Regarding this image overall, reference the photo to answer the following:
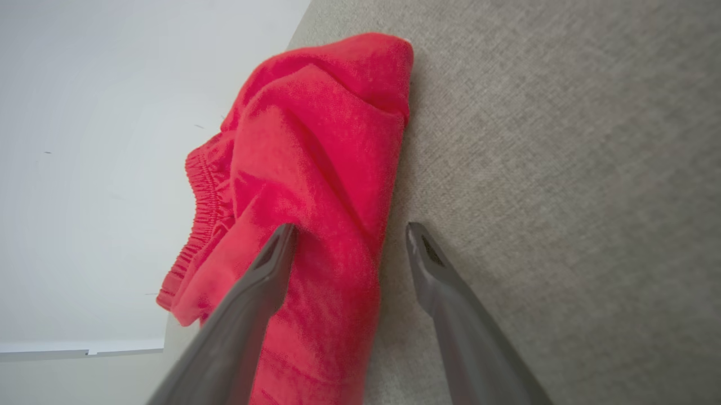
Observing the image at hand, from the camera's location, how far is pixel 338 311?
0.110m

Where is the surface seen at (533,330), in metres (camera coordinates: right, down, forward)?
(0.049, 0.030, 0.077)

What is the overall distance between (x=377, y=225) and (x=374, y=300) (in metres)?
0.031

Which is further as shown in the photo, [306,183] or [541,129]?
[306,183]

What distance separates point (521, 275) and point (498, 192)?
2.7 cm

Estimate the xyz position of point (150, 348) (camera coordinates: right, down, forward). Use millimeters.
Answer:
(-796, 466, 1021)

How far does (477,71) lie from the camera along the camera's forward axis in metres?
0.099

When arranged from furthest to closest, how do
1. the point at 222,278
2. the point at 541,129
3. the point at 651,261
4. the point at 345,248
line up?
the point at 222,278, the point at 345,248, the point at 541,129, the point at 651,261

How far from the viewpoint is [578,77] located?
0.075 m

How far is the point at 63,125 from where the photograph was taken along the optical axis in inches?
16.60

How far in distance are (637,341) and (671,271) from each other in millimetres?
17

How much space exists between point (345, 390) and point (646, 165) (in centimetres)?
12.0

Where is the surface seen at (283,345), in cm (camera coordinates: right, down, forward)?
(-3.3, 5.1, 11.6)

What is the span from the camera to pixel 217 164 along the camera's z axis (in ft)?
0.518

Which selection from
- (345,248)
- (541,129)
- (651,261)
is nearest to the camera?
(651,261)

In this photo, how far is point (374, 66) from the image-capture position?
0.111m

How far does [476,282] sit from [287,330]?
0.251 feet

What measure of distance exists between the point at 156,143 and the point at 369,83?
0.536 meters

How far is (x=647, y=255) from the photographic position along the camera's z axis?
0.061 metres

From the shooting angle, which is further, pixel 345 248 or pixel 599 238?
pixel 345 248

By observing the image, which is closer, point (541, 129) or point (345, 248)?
point (541, 129)

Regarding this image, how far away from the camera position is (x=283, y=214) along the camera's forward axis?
118 millimetres

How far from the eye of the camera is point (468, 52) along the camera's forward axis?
0.339ft
